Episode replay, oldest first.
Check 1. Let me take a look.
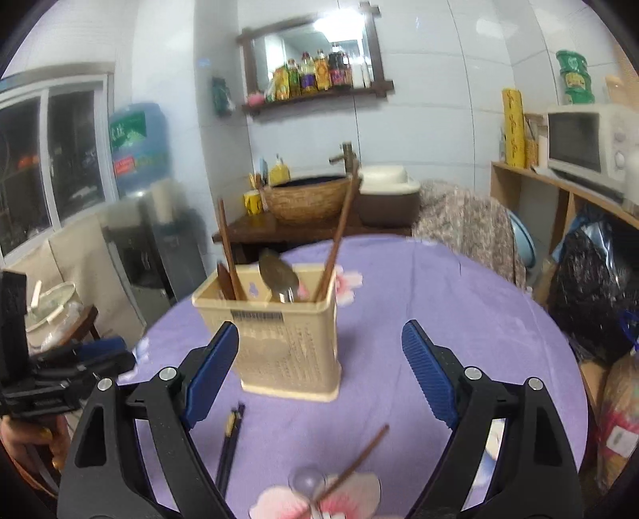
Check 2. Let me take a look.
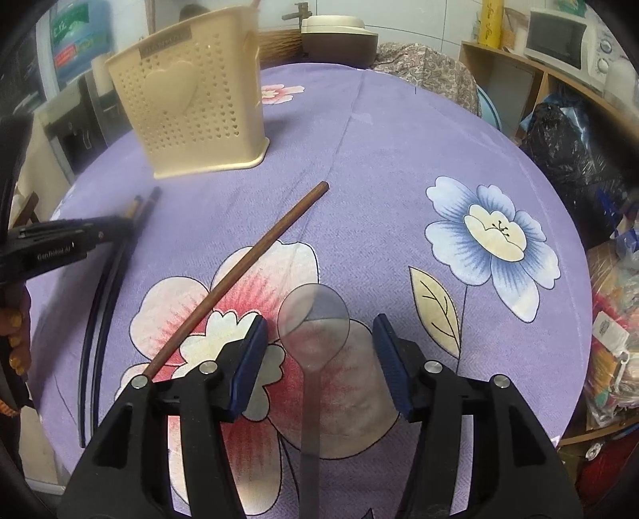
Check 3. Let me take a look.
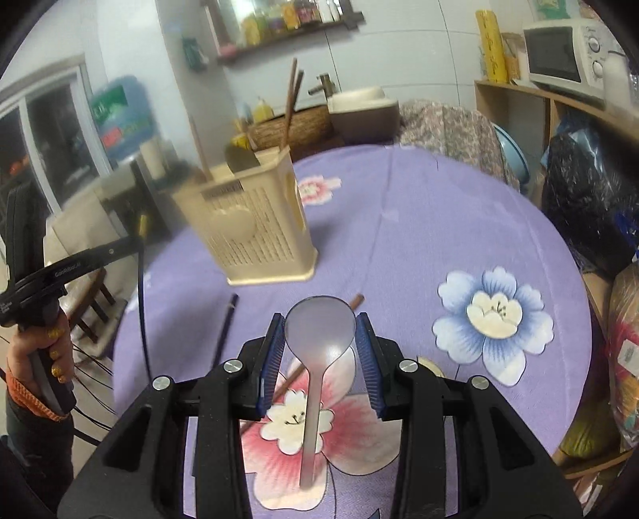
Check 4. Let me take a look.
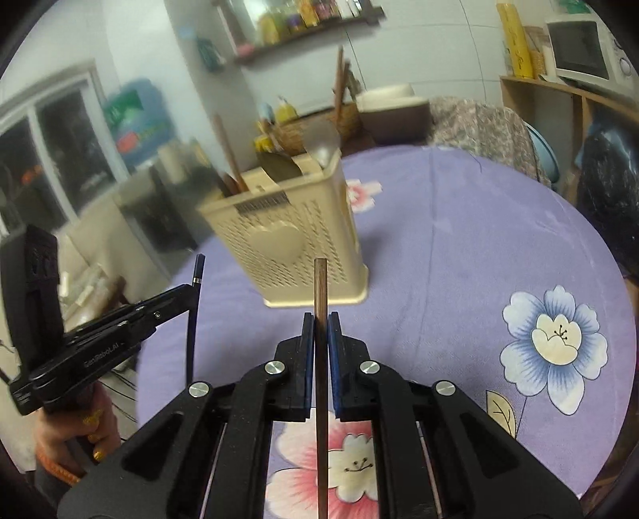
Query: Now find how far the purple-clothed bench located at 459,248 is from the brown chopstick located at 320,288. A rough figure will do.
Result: 0.24m.
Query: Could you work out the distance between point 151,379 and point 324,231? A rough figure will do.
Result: 0.32m.
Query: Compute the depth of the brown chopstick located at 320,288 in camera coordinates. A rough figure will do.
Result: 0.12m.
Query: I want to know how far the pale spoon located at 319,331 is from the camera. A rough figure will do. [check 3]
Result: 0.12m.
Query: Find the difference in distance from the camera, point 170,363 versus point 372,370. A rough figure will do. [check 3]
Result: 0.17m.
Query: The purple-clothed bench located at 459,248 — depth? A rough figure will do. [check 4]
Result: 0.28m.
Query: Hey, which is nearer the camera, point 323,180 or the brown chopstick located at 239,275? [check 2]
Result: The brown chopstick located at 239,275.
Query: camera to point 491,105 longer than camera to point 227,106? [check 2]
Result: Yes.
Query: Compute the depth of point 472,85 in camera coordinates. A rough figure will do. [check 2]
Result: 0.54m.
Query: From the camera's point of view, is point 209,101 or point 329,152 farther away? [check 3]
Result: Point 209,101.
